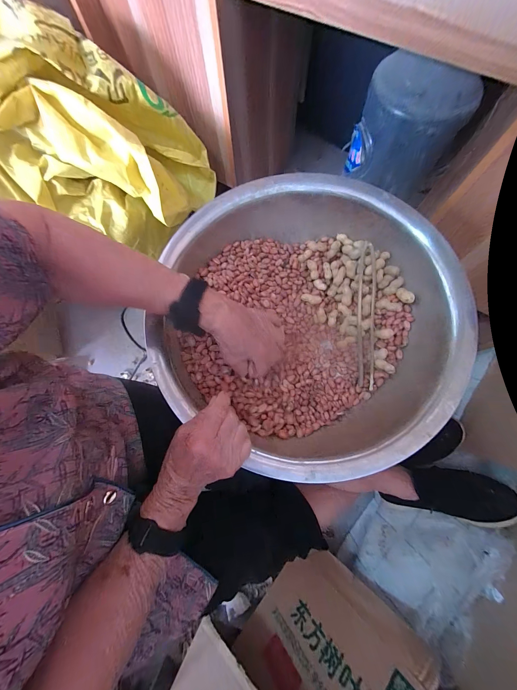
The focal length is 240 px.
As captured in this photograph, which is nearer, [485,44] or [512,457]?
[485,44]

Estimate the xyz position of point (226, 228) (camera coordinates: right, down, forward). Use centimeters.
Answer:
(-6.2, -22.8, 47.5)

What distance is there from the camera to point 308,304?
472 millimetres

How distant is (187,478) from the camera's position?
0.268 metres

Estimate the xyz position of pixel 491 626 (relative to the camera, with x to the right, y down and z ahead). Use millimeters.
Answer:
(361, 435, 377)

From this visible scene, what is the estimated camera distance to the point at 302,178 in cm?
38.9

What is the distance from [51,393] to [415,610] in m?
0.655

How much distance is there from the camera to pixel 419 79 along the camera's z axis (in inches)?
18.36

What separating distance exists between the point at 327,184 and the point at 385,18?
0.177 meters

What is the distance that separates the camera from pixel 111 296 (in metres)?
0.259

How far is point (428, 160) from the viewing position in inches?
25.90

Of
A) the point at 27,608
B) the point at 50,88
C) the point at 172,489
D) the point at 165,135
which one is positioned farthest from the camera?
the point at 165,135

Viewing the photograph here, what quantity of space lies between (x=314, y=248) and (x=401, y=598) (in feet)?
2.169

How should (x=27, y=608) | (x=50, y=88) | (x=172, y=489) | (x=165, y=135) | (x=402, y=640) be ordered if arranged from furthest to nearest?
(x=165, y=135) > (x=50, y=88) > (x=402, y=640) > (x=172, y=489) > (x=27, y=608)

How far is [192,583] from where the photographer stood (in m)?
0.306

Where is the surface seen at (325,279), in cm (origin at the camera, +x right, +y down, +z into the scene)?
(12.6, -12.4, 45.8)

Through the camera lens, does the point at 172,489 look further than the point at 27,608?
Yes

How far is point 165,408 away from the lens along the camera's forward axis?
0.370 meters

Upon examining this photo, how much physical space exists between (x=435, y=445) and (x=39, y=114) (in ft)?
3.425

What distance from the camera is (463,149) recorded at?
61.4 centimetres

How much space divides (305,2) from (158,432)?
64.0cm

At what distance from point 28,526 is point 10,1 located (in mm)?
780

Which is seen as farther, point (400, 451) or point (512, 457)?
point (512, 457)
